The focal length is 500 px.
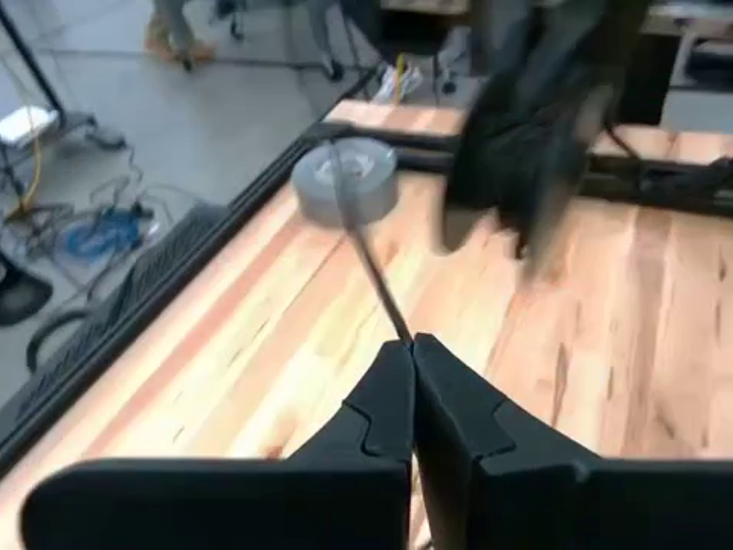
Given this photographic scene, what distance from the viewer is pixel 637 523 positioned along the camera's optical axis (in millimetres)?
35

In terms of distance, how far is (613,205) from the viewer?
0.587 meters

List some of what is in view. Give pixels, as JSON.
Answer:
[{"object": "cord", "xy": [381, 284]}]

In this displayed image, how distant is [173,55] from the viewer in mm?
3242

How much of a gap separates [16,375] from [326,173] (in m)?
1.453

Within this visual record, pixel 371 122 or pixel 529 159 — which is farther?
pixel 371 122

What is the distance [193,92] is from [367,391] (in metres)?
3.195

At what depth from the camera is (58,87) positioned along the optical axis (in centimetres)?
322.6

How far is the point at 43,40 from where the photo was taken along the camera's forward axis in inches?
154.14

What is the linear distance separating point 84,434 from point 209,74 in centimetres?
305.3

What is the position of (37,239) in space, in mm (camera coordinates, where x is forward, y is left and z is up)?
(2032, 1376, 150)

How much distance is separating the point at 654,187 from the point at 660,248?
3.18 inches

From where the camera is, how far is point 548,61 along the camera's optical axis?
0.186m

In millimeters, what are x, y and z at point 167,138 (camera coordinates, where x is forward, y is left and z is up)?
(2529, 1027, 703)

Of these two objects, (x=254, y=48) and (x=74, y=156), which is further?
(x=254, y=48)

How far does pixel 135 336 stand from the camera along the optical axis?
53.5 centimetres

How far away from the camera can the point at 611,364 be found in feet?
1.434

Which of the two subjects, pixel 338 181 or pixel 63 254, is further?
pixel 63 254
